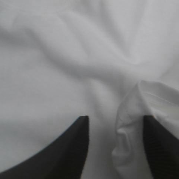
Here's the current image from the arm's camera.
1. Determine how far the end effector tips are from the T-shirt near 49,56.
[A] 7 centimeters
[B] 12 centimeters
[B] 12 centimeters
